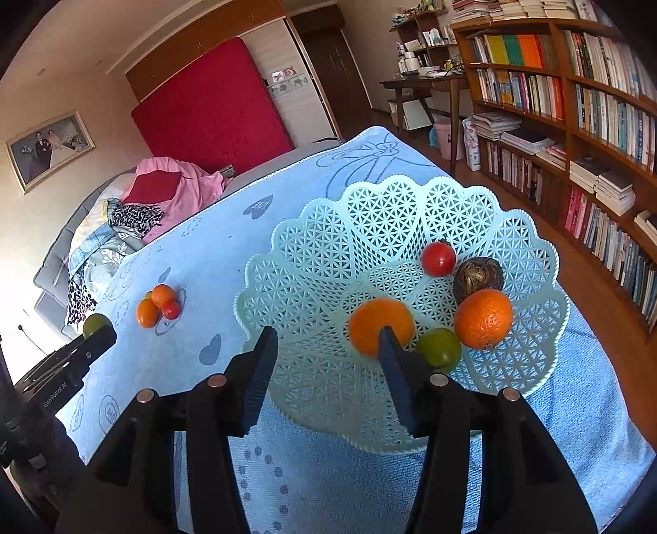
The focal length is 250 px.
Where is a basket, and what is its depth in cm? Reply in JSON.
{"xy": [328, 254], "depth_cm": 22.5}
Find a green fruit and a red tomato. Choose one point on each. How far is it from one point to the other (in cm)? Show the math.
Green fruit: at (438, 348), depth: about 12.9 cm
Red tomato: at (438, 258), depth: about 18.2 cm
Gap in the image plane: about 5.9 cm
Depth gap = 18.2 - 12.9 = 5.3 cm
Total distance = sqrt(gap in the image plane^2 + depth gap^2) = sqrt(5.9^2 + 5.3^2) = 7.9 cm
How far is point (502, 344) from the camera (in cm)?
12.2
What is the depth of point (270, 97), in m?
2.455
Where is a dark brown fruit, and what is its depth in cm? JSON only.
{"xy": [478, 278], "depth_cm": 14.8}
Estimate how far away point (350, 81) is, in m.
4.207
